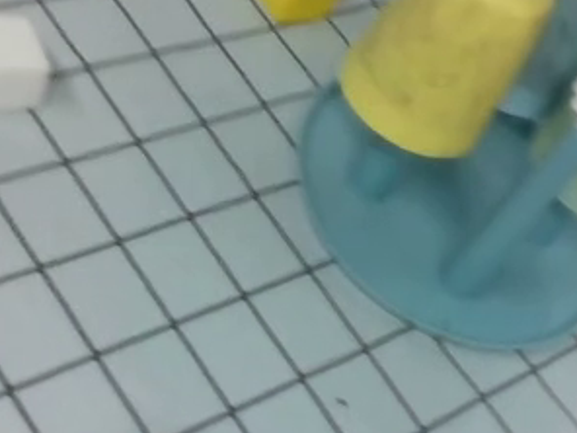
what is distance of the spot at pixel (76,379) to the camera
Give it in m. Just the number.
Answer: 0.487
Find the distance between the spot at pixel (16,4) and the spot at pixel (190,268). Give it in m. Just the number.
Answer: 0.163
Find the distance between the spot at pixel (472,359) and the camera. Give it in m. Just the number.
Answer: 0.575
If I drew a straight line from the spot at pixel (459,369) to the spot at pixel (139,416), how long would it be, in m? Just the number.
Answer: 0.166
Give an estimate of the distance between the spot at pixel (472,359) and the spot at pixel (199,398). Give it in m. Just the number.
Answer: 0.148
